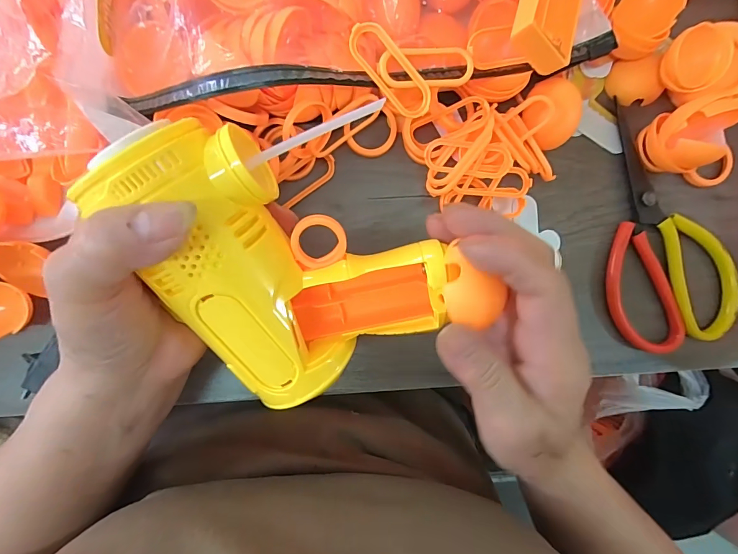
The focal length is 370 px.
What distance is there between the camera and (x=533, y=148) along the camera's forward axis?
9.43 inches

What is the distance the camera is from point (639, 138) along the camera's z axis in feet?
0.850

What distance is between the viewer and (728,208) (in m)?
0.274

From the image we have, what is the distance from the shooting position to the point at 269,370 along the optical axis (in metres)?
0.165

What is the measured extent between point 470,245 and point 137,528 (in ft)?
0.578

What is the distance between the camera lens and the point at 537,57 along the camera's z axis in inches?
7.59

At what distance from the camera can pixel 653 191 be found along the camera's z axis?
0.257 m

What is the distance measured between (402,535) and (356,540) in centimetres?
2.1

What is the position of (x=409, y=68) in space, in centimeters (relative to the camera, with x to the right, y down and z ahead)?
(2.2, -11.2, 19.8)

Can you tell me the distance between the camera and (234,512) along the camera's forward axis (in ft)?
0.524

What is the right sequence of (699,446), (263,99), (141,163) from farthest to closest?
(699,446) → (263,99) → (141,163)

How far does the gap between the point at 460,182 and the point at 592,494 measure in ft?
0.636

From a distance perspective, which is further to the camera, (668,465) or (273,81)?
(668,465)

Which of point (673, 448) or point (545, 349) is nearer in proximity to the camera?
point (545, 349)

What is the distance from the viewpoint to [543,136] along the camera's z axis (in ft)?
0.778

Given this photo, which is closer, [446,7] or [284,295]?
[284,295]

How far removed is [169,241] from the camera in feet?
0.394

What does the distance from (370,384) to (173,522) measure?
134 millimetres

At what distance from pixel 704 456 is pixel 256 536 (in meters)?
0.548

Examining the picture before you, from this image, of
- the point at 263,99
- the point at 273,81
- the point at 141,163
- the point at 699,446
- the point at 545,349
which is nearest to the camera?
the point at 141,163

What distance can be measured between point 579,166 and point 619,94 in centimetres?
5.6

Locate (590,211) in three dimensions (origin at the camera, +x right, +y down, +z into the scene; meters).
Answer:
(0.157, -0.047, 0.262)

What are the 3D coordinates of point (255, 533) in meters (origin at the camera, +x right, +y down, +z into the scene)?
(-0.046, 0.104, 0.150)
